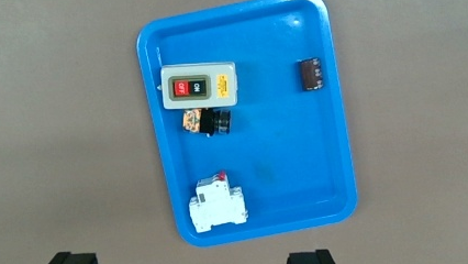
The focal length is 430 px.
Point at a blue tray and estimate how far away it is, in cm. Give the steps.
Pixel: (286, 152)
Endpoints: (227, 6), (272, 233)
Apparent span = sqrt((272 - 227)^2 + (233 - 6)^2) = 231 px
Real span: about 32.8 cm
Depth = focal length * real span / apparent span = 430 * 32.8 / 231 = 61.1 cm
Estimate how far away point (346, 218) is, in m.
0.64
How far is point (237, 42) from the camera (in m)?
0.60
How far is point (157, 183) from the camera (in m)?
0.64
